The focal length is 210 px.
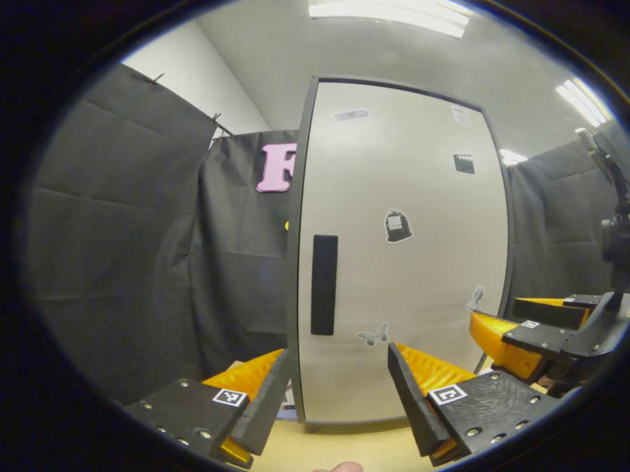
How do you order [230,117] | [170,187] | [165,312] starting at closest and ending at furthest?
[165,312]
[170,187]
[230,117]

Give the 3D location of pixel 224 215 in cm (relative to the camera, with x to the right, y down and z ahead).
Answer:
(-46.3, -12.0, 100.0)

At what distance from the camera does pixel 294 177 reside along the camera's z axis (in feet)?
0.972

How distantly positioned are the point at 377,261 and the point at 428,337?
0.570 ft

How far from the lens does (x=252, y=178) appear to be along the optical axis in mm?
1069

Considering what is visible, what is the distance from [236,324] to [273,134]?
1.207 meters

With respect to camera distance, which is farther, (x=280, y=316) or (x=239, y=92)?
(x=239, y=92)

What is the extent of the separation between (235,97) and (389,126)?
224.4 cm

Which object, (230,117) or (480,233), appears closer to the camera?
(480,233)

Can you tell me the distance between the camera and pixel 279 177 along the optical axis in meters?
1.060

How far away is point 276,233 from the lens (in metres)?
1.001

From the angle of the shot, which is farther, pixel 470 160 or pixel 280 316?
pixel 280 316

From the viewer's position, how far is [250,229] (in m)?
0.997

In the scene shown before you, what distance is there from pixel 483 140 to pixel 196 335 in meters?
1.384

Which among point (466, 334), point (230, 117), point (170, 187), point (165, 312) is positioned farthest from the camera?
point (230, 117)

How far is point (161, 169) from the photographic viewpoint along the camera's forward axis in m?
0.750

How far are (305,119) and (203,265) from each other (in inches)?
36.33

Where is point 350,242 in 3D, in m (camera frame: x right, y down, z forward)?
(0.047, 0.011, 0.281)

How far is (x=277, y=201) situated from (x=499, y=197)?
0.941 metres

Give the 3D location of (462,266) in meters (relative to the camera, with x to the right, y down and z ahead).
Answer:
(0.228, 0.054, 0.265)

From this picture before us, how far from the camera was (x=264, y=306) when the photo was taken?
0.912m

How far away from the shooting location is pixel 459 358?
25.7 cm

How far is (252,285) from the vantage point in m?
0.932
